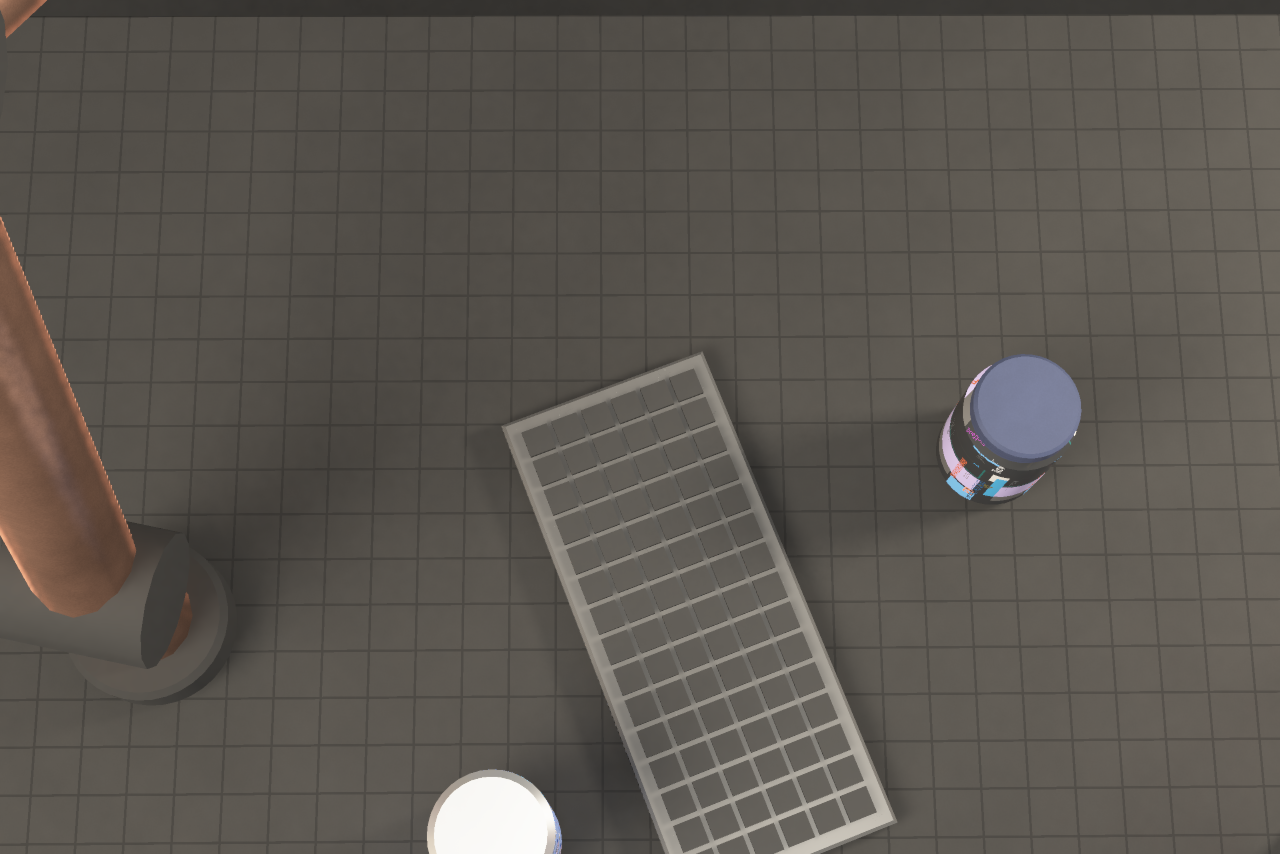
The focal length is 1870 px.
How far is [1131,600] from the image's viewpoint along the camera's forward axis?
3.655 ft

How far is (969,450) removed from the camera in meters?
1.050

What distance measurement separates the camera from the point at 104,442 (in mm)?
1130

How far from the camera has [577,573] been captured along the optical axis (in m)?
1.097

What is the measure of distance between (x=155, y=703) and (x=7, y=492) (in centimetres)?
30.0

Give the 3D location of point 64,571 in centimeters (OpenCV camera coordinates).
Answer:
(-27.2, 6.8, 88.4)

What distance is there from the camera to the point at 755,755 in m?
1.074

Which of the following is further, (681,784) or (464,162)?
(464,162)

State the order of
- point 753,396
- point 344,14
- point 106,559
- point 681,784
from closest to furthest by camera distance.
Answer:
1. point 106,559
2. point 681,784
3. point 753,396
4. point 344,14

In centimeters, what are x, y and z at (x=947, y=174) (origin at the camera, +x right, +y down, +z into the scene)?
(19.4, -15.9, 118.1)

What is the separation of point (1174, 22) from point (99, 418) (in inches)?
28.52

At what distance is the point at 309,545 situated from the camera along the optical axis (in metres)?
1.116

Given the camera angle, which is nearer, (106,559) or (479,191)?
(106,559)

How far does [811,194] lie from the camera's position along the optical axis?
1.176 m

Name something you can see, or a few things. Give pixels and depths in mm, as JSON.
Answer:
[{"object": "keyboard", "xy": [696, 620], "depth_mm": 1093}]

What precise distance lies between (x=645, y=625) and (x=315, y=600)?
197 mm

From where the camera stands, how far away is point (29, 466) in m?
0.793

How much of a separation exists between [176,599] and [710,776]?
31.6 centimetres
